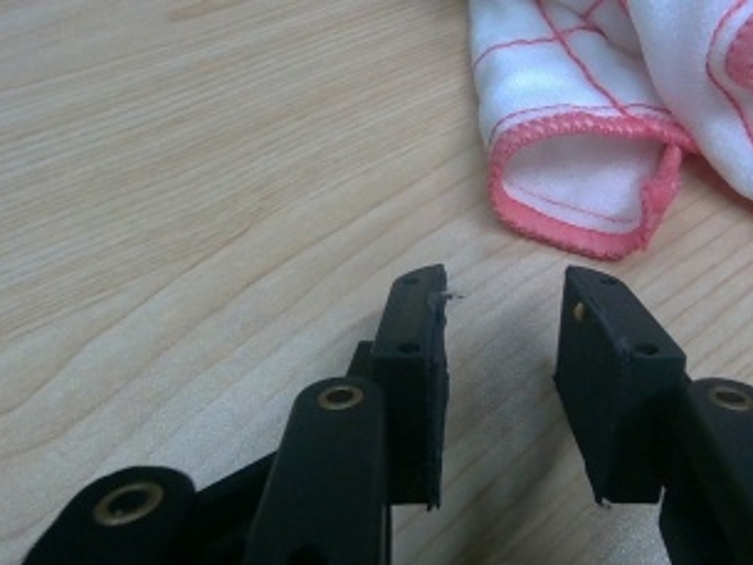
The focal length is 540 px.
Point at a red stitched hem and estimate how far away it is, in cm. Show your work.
Pixel: (606, 245)
Opposite edges: (491, 179), (678, 191)
Size in pixels = √((678 - 491)² + (191 - 179)²) = 187 px
Real size ≈ 4.1 cm
Depth = focal length · real size / size in pixels = 540 · 4.1 / 187 = 11.8 cm
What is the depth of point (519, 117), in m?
0.12
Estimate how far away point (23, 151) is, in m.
0.14
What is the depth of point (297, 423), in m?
0.06
